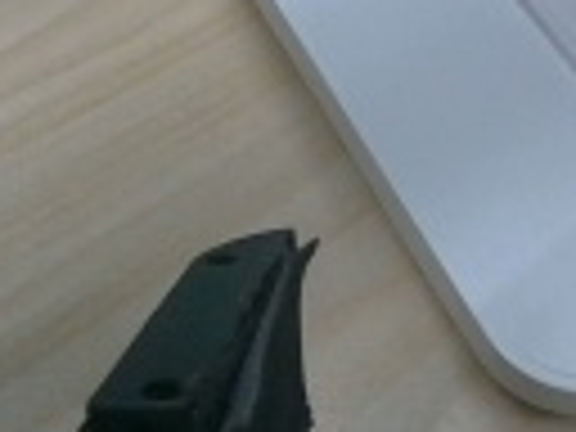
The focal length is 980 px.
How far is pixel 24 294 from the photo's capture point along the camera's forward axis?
0.505ft

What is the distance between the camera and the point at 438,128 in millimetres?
158

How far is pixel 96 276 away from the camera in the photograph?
0.155 meters

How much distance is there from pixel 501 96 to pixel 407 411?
2.21 inches

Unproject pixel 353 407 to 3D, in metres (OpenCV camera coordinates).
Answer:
(0.010, 0.028, 0.143)

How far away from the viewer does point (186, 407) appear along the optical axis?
0.070 m

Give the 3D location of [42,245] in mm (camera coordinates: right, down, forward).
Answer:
(-37, 5, 158)

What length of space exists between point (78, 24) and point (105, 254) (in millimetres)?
49

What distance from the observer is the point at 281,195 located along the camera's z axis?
16.4 cm

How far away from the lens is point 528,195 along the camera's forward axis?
15.1cm

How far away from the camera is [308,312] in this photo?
0.152m

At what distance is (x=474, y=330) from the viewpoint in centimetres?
14.1

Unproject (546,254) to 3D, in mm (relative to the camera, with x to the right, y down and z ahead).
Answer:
(39, 6, 144)

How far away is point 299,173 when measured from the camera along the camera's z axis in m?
0.166
